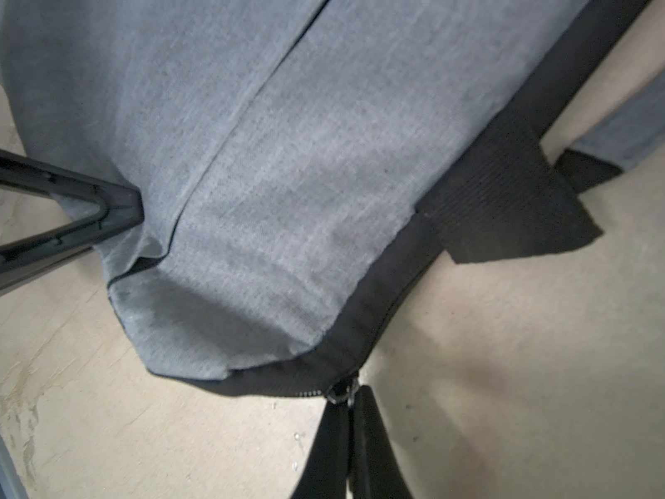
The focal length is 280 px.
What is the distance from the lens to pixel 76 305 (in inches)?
7.51

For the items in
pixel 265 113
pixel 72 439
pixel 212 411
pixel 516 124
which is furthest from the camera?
pixel 72 439

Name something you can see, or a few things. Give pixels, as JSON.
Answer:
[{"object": "black zipper band", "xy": [388, 302]}]

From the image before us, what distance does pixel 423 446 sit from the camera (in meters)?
0.103

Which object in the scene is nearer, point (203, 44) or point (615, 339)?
point (615, 339)

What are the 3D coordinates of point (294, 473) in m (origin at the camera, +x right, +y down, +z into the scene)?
(-0.016, 0.089, 0.121)

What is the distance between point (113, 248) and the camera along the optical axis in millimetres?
133

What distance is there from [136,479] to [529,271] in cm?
21.1

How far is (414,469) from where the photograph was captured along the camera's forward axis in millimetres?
103

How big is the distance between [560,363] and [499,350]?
0.061 ft

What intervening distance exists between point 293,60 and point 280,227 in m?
0.054

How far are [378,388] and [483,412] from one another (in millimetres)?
39

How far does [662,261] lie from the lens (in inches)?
3.20

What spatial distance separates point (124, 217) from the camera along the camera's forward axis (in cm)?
12.7

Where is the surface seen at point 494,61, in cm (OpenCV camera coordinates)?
(4.7, -5.1, 7.7)

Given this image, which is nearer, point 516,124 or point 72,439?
point 516,124

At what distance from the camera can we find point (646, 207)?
0.272 ft

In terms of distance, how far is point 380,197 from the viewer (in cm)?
9.0
